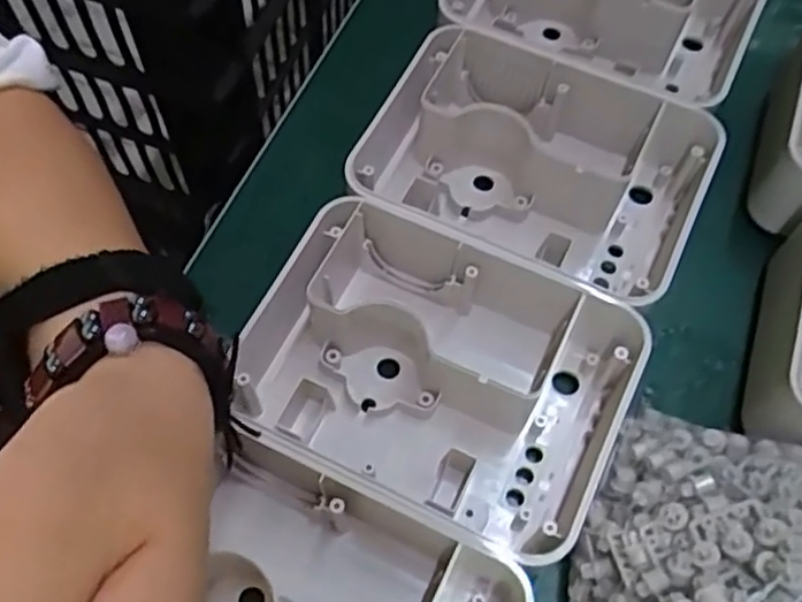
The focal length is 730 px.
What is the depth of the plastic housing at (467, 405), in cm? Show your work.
Endpoints: (262, 299), (613, 447)
Physical size ≈ 13.8 cm
Apparent size = √((613 - 262)² + (447 - 299)²) = 381 px
Distance from the camera = focal length × physical size / apparent size = 730 × 13.8 / 381 = 26.4 cm
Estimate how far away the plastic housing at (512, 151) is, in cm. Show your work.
Endpoints: (386, 100), (693, 224)
Physical size ≈ 13.6 cm
Apparent size = √((693 - 386)² + (224 - 100)²) = 331 px
Distance from the camera = focal length × physical size / apparent size = 730 × 13.6 / 331 = 30.0 cm
